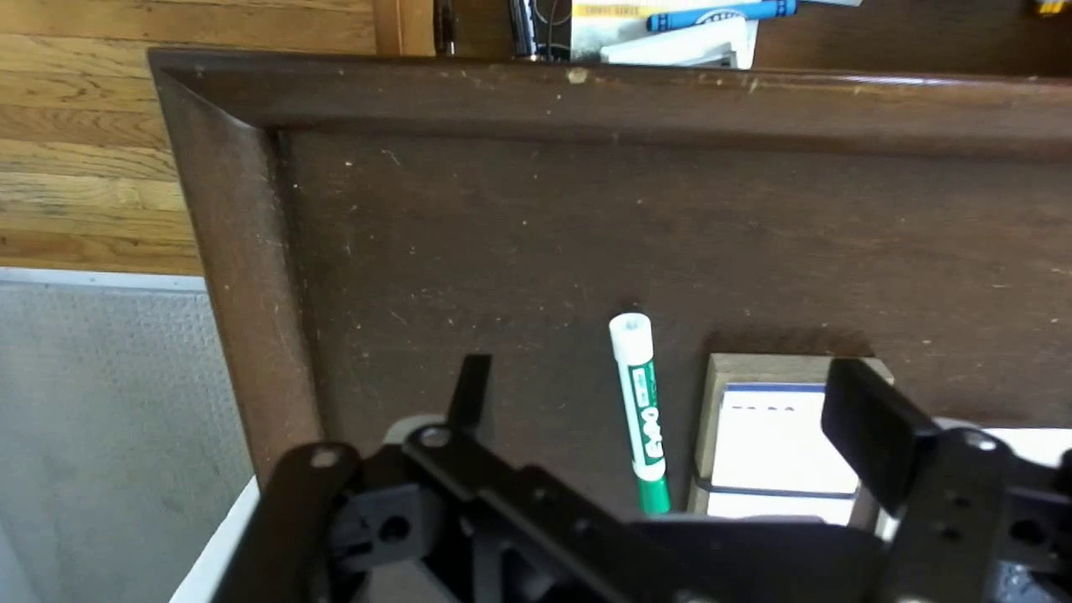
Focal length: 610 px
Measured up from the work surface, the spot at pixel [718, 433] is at 1.9 cm.
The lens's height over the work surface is 25.8 cm.
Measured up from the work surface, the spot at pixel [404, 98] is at 2.5 cm.
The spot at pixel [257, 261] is 1.9 cm above the work surface.
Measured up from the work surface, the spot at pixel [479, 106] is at 2.4 cm.
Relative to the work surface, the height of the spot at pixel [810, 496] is 2.0 cm.
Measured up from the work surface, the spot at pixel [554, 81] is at 2.9 cm.
